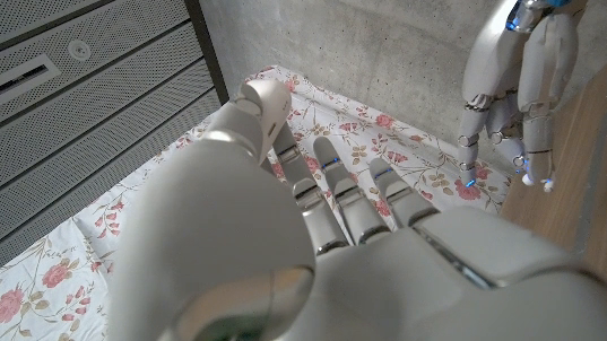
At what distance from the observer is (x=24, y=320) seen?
49.8 cm

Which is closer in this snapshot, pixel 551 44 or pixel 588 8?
pixel 551 44

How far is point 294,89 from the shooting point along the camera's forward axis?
0.969 metres

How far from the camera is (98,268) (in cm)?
56.1

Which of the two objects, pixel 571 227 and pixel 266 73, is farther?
pixel 266 73

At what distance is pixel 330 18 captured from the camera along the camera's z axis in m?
0.926

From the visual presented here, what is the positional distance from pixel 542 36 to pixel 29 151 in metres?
1.587

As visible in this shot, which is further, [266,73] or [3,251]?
[3,251]

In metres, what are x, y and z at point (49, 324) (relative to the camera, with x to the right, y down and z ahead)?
(-0.520, 0.290, 0.496)

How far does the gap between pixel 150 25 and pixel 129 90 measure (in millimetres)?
308

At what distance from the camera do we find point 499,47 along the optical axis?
8.98 inches

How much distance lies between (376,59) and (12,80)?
4.358 feet

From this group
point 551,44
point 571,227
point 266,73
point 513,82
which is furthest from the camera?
point 266,73

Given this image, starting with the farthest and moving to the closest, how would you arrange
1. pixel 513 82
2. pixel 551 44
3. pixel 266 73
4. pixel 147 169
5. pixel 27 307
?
pixel 266 73, pixel 147 169, pixel 27 307, pixel 513 82, pixel 551 44

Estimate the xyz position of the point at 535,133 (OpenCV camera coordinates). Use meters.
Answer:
(0.198, -0.028, 0.218)

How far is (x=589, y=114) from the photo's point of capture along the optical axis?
480 mm

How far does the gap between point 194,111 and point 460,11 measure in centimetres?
148.2

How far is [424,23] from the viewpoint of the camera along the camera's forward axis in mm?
738

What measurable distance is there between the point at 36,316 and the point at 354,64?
3.571ft

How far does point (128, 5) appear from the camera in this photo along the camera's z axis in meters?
1.122

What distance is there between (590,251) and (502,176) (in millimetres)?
472

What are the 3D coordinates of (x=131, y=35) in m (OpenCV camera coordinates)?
(-0.792, -0.569, 1.184)

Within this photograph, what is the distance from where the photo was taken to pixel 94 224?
24.84 inches
